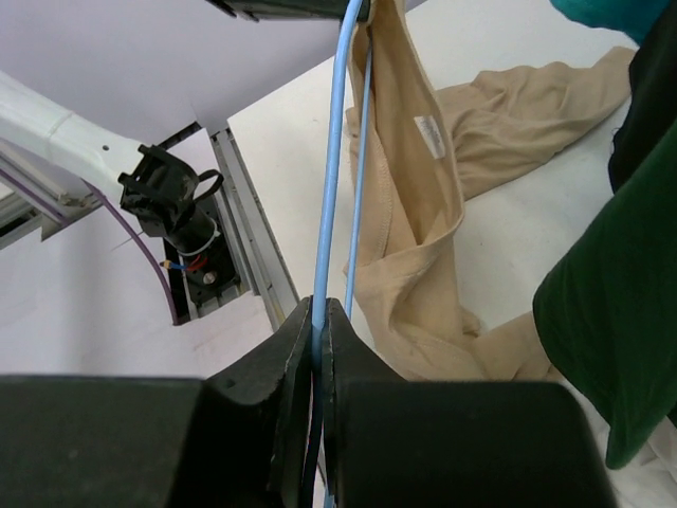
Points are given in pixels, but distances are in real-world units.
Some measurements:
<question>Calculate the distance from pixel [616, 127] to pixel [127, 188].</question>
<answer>about 549mm</answer>
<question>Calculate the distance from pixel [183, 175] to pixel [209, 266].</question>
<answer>about 127mm</answer>
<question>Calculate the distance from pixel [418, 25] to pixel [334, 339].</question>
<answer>about 770mm</answer>
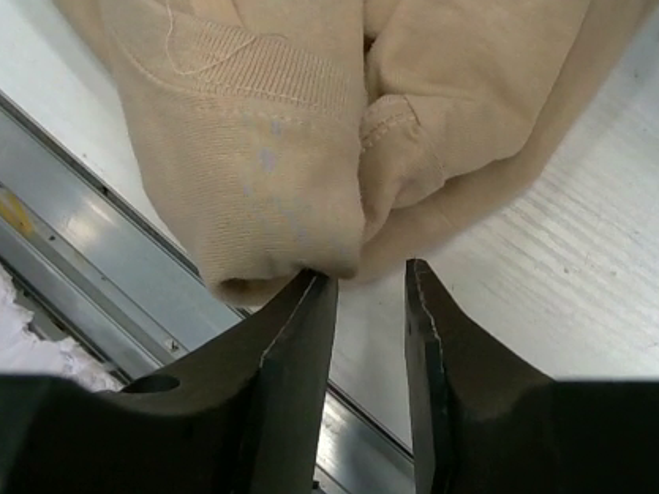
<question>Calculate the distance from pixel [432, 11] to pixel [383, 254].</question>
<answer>about 70mm</answer>
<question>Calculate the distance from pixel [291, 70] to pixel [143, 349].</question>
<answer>about 108mm</answer>
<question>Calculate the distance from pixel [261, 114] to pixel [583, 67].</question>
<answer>about 97mm</answer>
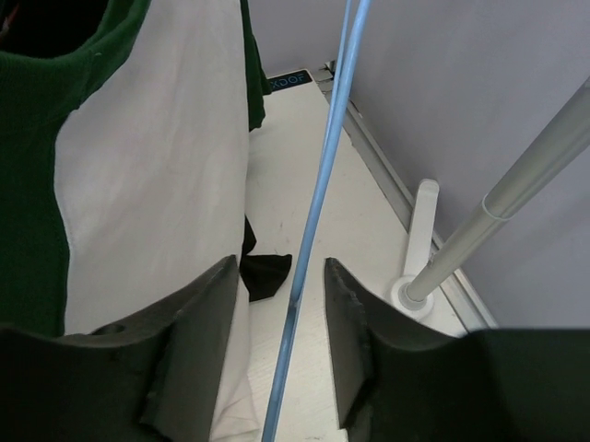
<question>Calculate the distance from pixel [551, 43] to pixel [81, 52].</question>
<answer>about 379mm</answer>
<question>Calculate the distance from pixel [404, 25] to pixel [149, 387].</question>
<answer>about 553mm</answer>
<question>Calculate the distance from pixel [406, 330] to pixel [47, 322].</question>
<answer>about 146mm</answer>
